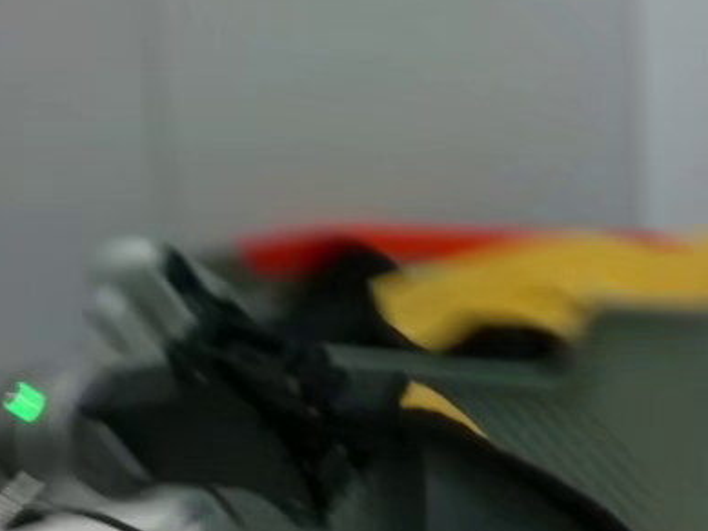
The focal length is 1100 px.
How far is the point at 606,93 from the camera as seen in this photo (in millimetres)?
892

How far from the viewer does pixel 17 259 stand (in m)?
0.77

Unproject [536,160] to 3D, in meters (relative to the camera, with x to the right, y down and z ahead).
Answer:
(0.147, -0.085, 0.886)

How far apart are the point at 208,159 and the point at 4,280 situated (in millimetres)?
164

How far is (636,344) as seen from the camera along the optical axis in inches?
20.07

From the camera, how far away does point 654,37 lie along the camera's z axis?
0.82 metres

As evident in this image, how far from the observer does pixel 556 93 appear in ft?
2.89

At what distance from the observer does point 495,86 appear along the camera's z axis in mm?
865

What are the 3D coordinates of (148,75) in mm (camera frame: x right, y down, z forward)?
(-145, -134, 782)

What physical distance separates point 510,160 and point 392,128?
104 mm

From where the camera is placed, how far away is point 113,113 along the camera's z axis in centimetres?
77.8

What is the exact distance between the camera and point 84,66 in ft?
2.52

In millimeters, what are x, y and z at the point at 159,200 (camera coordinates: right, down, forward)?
(-140, -47, 798)

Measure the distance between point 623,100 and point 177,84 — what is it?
0.36m

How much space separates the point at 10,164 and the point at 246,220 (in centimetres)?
16.9

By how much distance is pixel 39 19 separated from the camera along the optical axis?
75.2cm

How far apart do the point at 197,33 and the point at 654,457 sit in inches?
17.63

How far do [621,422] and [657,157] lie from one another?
0.38 metres
